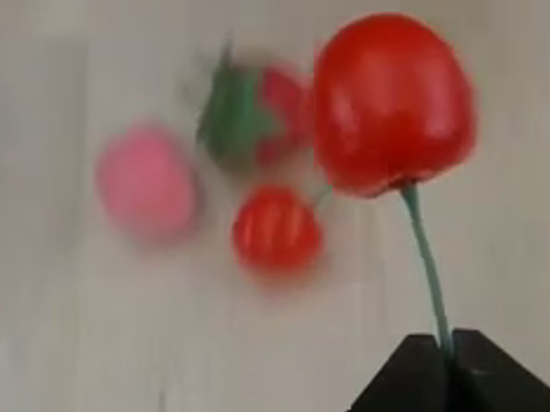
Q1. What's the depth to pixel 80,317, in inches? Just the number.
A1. 9.0

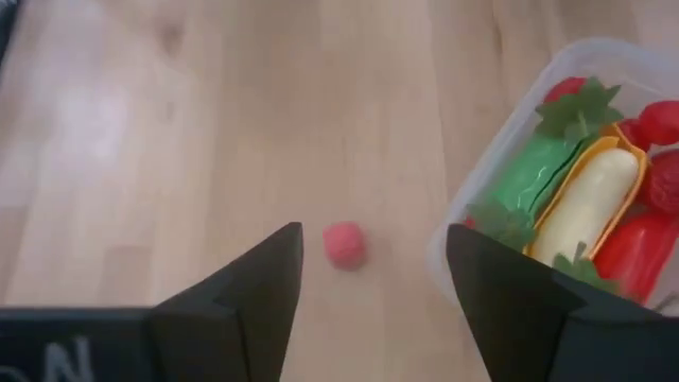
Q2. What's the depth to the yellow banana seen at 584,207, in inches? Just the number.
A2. 7.5

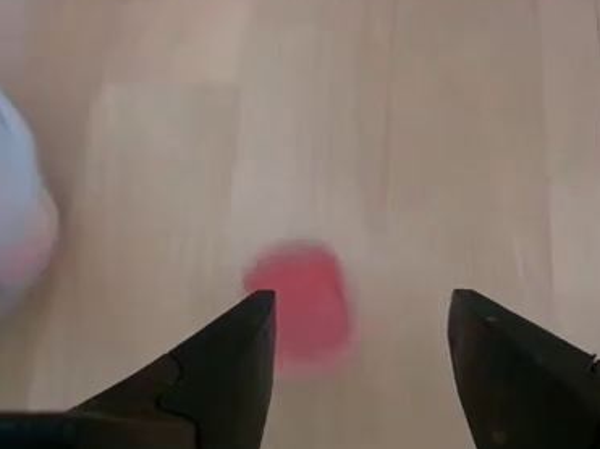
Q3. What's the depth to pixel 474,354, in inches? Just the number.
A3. 3.4

